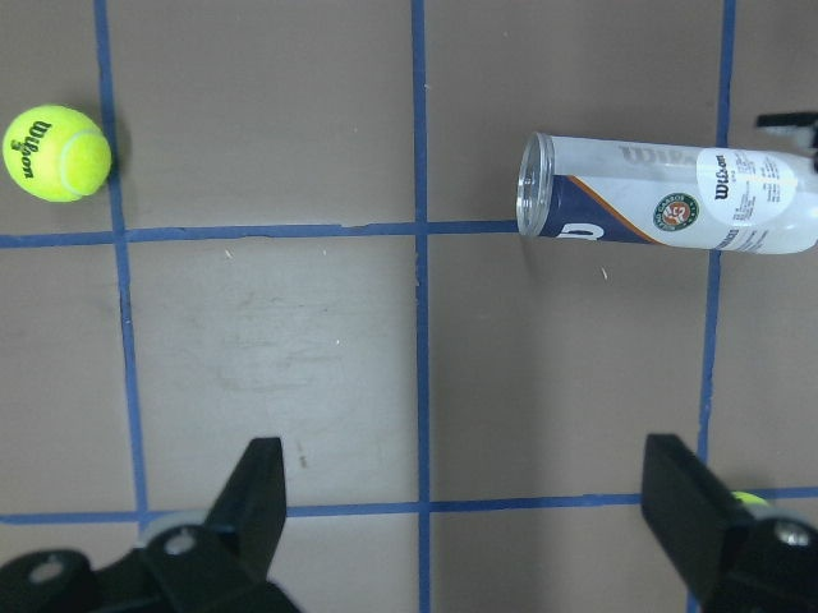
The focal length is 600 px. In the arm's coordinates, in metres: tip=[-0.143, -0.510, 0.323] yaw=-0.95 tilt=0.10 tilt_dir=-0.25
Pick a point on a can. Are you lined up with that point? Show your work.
Can: pixel (583, 188)
Where the gripper would land: (412, 295)
Offset right in the image: about 0.114 m
Offset up in the image: about 0.079 m
Image right, in the arm's axes = (cos(yaw), sin(yaw)) = (cos(-0.95), sin(-0.95)) = (0.582, -0.813)
Image up, in the arm's axes = (-sin(yaw), cos(yaw)) = (0.813, 0.582)
Move = offset right * image right + offset up * image up = 0.114 * (0.582, -0.813) + 0.079 * (0.813, 0.582) = (0.131, -0.047) m
Goal = tip + move = (-0.143, -0.510) + (0.131, -0.047) = (-0.012, -0.557) m
Distance to move = sqrt(0.131^2 + (-0.047)^2) = 0.139 m
Lined up (within 0.02 m)? 0.139 >= 0.02, so no
